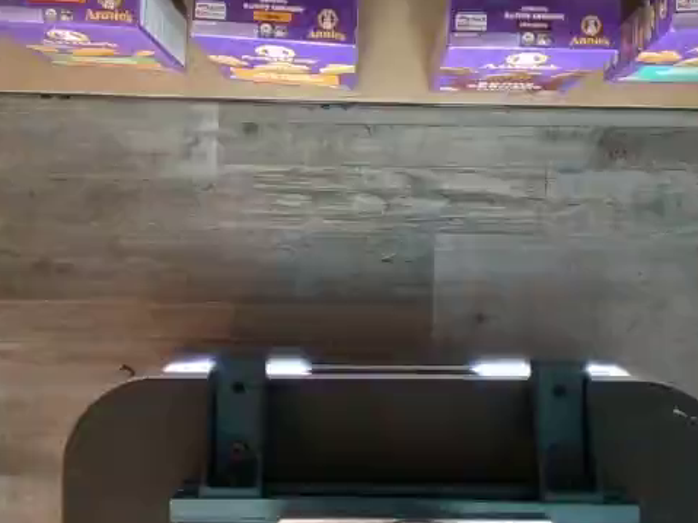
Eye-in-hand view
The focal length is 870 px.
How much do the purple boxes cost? I can't tell the price of the boxes from this photo.
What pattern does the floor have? Wood-grain planks
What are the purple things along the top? They are purple boxes of Annie's packaged food.
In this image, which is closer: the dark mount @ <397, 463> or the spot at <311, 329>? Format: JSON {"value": "dark mount @ <397, 463>"}
